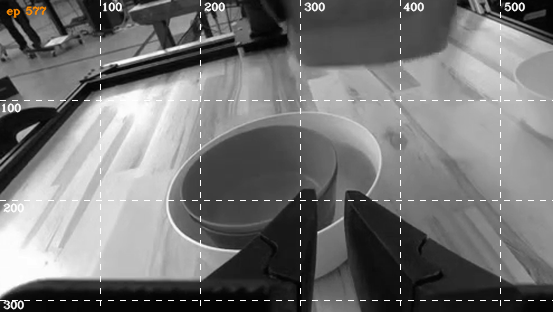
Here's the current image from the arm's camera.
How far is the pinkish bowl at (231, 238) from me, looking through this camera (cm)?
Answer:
~24.2 cm
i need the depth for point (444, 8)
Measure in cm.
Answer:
~19.2 cm
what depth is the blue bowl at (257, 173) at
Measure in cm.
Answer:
~34.1 cm
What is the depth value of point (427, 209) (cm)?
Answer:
~29.3 cm
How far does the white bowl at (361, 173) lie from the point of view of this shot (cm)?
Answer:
~29.4 cm
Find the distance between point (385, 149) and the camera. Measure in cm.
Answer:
~37.3 cm
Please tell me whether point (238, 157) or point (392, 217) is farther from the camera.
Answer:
Point (238, 157)
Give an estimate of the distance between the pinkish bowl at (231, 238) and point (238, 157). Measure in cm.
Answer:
~10.8 cm
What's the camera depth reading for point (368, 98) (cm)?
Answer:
~47.2 cm
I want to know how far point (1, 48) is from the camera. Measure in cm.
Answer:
~389.4 cm
